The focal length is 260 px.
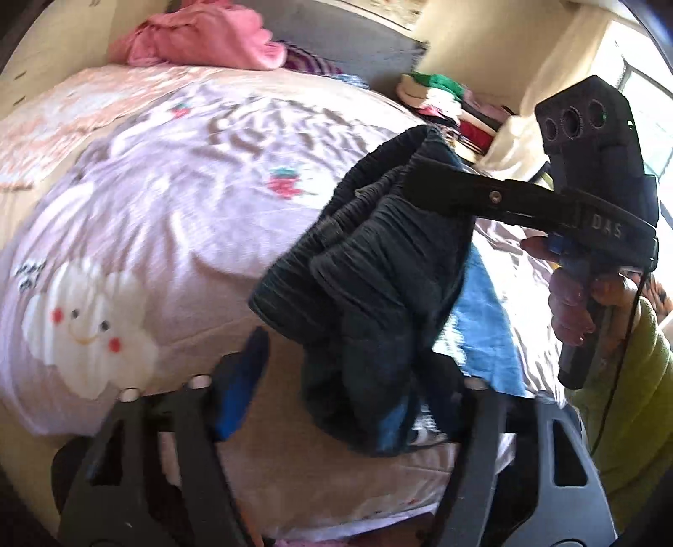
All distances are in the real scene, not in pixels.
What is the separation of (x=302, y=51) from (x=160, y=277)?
178.9 centimetres

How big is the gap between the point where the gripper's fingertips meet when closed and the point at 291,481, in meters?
0.117

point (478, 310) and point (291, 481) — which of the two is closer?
point (291, 481)

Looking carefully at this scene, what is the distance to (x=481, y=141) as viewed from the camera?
1540 mm

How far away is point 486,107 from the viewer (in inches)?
58.74

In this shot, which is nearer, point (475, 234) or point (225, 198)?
point (225, 198)

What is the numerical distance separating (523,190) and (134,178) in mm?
343

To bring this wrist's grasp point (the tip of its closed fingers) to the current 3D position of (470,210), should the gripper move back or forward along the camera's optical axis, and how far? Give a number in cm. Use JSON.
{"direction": "back", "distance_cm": 3.8}

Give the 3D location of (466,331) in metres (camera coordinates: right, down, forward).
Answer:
(0.132, 0.064, 0.233)

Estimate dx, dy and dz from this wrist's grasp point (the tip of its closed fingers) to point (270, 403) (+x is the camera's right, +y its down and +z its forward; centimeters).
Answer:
(-4.4, 5.7, 2.4)

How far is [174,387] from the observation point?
133 mm

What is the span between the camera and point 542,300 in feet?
1.325

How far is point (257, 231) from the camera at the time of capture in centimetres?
24.4

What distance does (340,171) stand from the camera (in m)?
0.374

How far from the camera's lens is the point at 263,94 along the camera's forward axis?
0.633 metres

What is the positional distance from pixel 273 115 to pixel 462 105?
1.717 m

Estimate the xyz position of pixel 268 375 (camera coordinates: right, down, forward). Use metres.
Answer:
(-0.047, 0.075, 0.165)

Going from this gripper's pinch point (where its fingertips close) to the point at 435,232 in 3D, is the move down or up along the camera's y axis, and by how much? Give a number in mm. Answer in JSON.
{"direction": "up", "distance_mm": 49}

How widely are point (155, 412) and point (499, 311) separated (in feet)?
1.083

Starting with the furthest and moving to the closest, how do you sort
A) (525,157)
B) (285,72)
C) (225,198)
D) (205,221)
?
(525,157)
(285,72)
(225,198)
(205,221)

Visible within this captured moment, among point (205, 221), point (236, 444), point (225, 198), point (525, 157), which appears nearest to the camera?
point (236, 444)

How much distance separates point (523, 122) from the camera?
4.299ft

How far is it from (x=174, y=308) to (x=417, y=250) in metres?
0.168

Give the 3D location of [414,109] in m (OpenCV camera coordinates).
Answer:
(0.562, -1.139, 1.543)

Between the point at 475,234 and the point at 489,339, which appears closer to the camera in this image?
the point at 489,339

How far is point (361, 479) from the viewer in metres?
0.148

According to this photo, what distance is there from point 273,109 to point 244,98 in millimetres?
97
